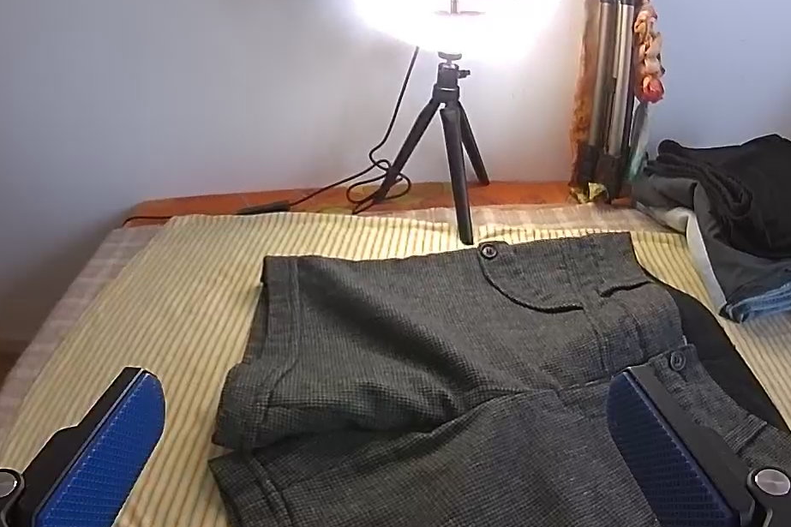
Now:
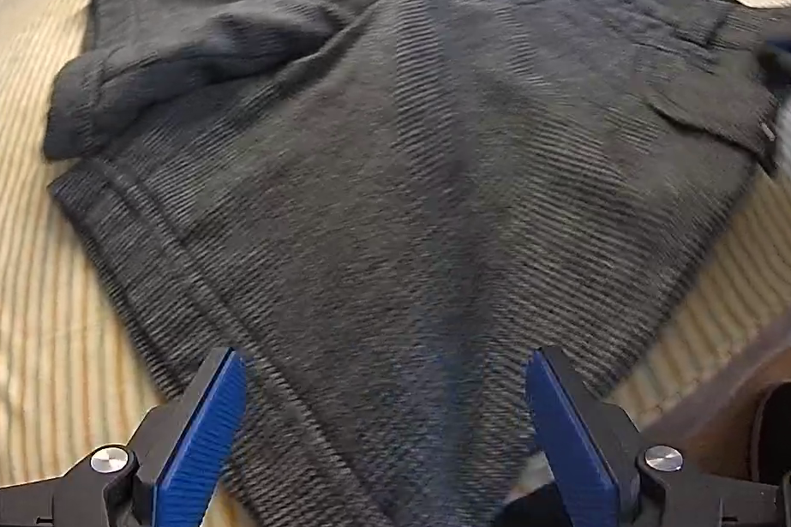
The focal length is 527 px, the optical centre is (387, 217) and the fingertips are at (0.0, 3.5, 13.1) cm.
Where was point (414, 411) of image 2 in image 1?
out of view
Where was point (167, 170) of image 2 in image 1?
[301, 488]
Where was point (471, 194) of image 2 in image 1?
out of view
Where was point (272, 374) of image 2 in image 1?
out of view
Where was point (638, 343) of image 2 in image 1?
out of view
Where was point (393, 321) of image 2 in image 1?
out of view
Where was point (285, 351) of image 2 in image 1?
out of view
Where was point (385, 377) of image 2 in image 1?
out of view
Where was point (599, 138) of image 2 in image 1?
out of view
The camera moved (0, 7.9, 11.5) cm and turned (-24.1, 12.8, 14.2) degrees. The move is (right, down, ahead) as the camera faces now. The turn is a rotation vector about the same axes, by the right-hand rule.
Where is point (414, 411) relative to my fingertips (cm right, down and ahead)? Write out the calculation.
Same point in image 1: out of view, so can't triangulate
Depth ≈ 14.8 cm
Right of the camera ≈ 0.8 cm
Down from the camera ≈ 5.7 cm
From the fingertips = (right, down, depth) − fingertips = (0.8, 5.7, 14.8) − (0.0, 3.5, 13.1) = (0.8, 2.2, 1.7) cm
Would closing now pinch that exact spot? no
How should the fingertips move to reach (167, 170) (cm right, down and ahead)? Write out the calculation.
Same point in image 1: (301, 488)
Lens distortion: too large to triangulate
Depth ≈ 22.8 cm
Right of the camera ≈ -10.2 cm
Down from the camera ≈ -2.2 cm
From the fingertips = (right, down, depth) − fingertips = (-10.2, -2.2, 22.8) − (0.0, 3.5, 13.1) = (-10.2, -5.7, 9.7) cm
Would closing now pinch that exact spot? no
